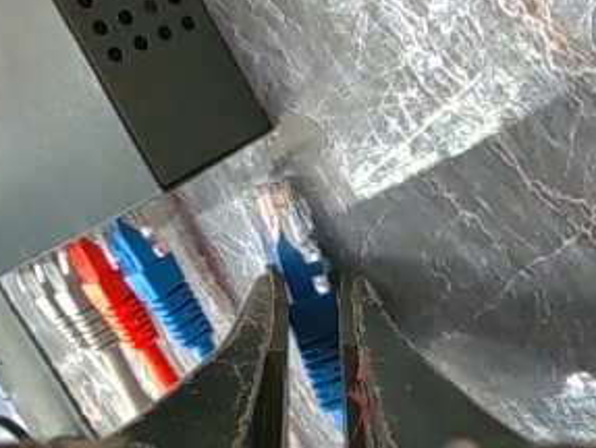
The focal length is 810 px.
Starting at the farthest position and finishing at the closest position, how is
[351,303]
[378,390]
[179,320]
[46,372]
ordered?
[46,372] > [179,320] > [351,303] > [378,390]

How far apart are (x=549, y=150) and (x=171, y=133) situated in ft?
0.210

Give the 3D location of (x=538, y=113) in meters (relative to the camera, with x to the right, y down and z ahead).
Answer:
(0.030, -0.014, 0.101)

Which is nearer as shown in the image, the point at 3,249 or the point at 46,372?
the point at 3,249

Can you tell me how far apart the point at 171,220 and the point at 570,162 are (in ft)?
0.389

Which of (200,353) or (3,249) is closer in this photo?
(200,353)

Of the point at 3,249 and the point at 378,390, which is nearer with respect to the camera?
the point at 378,390

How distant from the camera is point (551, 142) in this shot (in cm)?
10.2

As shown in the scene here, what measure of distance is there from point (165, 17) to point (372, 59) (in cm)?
4.1

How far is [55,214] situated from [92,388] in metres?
0.179

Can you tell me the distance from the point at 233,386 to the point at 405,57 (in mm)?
51

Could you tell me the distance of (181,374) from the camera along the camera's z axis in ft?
0.762

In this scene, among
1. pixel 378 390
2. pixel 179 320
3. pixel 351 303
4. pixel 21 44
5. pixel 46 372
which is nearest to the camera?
pixel 378 390

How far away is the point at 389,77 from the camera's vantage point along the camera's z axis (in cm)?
11.8

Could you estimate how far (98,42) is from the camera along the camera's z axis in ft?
0.437

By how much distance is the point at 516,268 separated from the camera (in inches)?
4.66

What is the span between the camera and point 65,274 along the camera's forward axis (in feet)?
0.771

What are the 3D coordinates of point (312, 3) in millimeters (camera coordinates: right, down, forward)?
(2, -34, 122)

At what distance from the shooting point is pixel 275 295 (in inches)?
5.27

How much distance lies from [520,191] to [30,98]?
98 millimetres

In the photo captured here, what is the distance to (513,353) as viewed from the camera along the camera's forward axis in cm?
12.8

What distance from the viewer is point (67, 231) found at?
18.1 centimetres

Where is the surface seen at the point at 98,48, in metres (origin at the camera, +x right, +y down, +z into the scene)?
(-0.033, -0.029, 0.133)
